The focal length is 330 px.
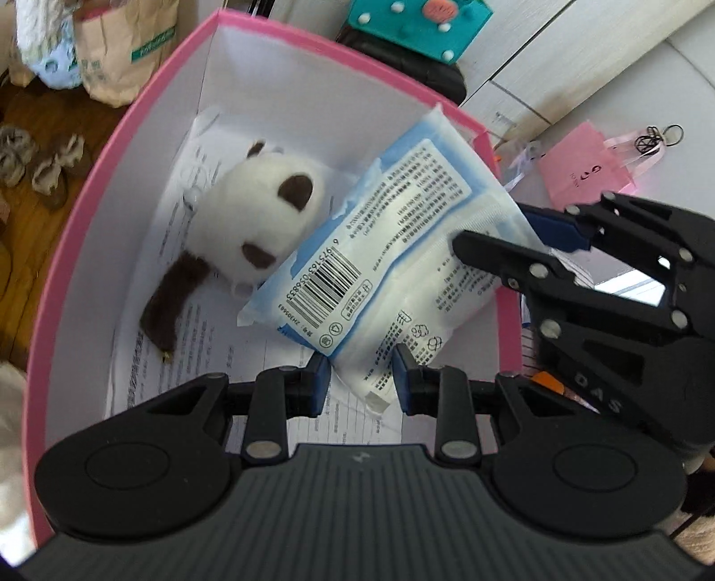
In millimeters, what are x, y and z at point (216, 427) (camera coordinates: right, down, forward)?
(-36, 38, 73)

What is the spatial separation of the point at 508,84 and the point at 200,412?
1198mm

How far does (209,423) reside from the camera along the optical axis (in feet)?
0.227

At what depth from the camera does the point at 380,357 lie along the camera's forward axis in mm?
151

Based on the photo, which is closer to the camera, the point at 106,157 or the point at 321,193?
the point at 106,157

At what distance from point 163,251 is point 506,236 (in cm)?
19.4

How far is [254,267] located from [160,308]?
0.066 m

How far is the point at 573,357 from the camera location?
0.280 ft

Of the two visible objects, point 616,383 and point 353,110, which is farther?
point 353,110

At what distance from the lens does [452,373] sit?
9.8cm

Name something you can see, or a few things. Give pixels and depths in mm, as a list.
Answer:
- plush panda [250, 219]: 158 mm
- pink box [103, 188]: 92 mm

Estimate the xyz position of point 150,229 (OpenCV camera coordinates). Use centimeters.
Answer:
(-13.0, -2.9, 17.7)

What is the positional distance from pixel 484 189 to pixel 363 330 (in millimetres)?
84

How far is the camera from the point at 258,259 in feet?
0.535

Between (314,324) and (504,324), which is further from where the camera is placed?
(504,324)

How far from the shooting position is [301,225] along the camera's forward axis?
0.552 ft

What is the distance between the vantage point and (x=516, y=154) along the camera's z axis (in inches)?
43.61

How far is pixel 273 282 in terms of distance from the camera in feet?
0.461
